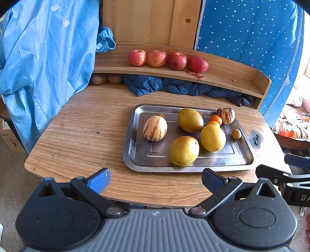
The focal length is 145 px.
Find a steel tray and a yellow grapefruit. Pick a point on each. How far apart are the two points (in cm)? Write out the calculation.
Steel tray: at (135, 153), depth ≈ 28.6 cm
Yellow grapefruit: at (212, 137), depth ≈ 27.7 cm
Difference across the image ≈ 16.0 cm
Depth difference = 28.6 − 27.7 = 0.9 cm
Total distance = √(difference across the image² + depth difference²) = √(16.0² + 0.9²) = 16.0 cm
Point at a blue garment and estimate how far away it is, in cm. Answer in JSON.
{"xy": [44, 58], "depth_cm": 24.4}
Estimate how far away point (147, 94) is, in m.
0.45
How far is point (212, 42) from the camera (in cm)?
41.1
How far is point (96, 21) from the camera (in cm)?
35.6
